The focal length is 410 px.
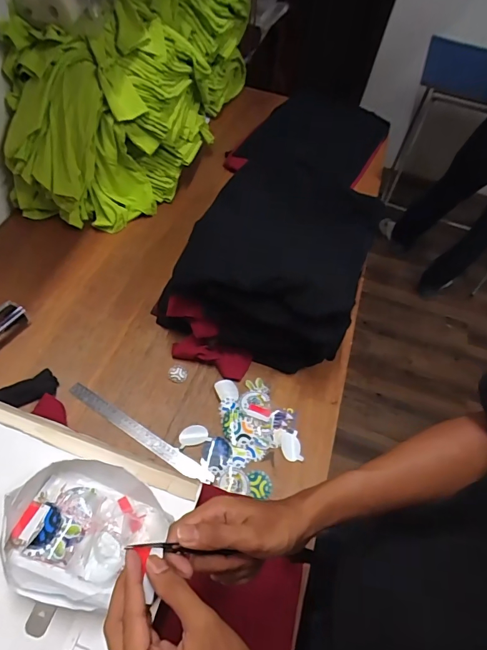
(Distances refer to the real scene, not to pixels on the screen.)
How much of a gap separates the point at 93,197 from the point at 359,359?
53.14 inches

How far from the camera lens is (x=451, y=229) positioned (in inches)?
89.49

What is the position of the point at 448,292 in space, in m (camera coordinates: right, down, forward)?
(1.075, -0.152, 2.240)

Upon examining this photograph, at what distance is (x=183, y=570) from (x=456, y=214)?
2376 mm

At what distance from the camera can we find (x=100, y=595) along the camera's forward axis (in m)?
0.403

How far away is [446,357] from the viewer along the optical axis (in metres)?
2.046

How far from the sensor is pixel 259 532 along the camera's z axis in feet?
1.112

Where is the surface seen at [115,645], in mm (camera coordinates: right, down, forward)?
(-92, 229, 266)

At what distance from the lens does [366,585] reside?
365 mm

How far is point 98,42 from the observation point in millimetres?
899

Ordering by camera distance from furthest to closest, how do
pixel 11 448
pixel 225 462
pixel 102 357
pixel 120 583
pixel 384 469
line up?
pixel 102 357 > pixel 225 462 > pixel 11 448 > pixel 384 469 > pixel 120 583

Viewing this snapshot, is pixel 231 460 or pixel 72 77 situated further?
pixel 72 77

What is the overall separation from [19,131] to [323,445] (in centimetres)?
91.5

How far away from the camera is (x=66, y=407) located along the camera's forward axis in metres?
0.752

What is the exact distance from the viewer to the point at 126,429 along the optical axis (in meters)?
0.734

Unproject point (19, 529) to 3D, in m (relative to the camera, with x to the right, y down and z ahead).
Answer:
(-0.272, 0.249, 0.456)

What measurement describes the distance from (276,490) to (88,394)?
1.307 ft

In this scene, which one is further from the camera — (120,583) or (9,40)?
(9,40)

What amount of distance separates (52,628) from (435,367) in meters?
1.962

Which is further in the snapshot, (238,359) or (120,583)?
(238,359)

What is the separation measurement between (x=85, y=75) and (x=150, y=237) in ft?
1.152

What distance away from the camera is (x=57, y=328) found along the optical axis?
0.840m

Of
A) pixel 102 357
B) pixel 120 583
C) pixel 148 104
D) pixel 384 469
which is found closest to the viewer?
pixel 120 583
